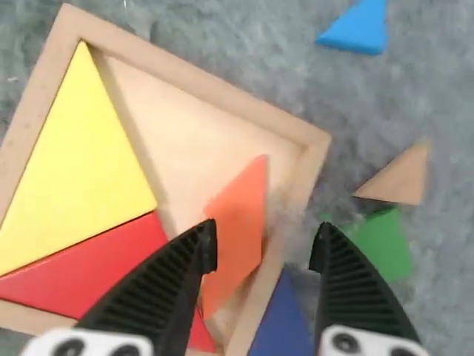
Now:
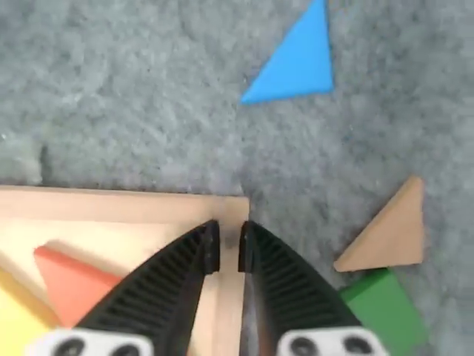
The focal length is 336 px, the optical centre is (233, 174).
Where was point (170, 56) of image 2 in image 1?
out of view
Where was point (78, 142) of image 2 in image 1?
[182, 29]
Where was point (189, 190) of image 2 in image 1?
[259, 97]
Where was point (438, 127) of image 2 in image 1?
[440, 108]
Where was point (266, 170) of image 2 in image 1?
[320, 100]
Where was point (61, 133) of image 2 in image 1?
[170, 18]
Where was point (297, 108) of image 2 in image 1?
[352, 60]
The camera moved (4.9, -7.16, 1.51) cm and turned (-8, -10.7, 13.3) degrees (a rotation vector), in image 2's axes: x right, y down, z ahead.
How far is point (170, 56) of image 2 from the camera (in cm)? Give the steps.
Same point in image 1: out of view, so can't triangulate
Estimated depth ≈ 13.0 cm
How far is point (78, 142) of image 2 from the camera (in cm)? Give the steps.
Same point in image 1: (182, 29)
Lens distortion: small
Without the rotation = (182, 29) rotated by (8, 10.7, -13.3) degrees = (204, -17)
Parallax in y = -17 - 142 = -159 px
Pixels from centre = -17 - 174 = -191 px
Depth = (focal length × move down - pixels from centre × move ahead) / parallax = (336 × (-7.16) - (-191) × 1.51) / (-159) = (-2405.76 - (-288.41)) / (-159) = -2117.35 / (-159) = 13.3 cm
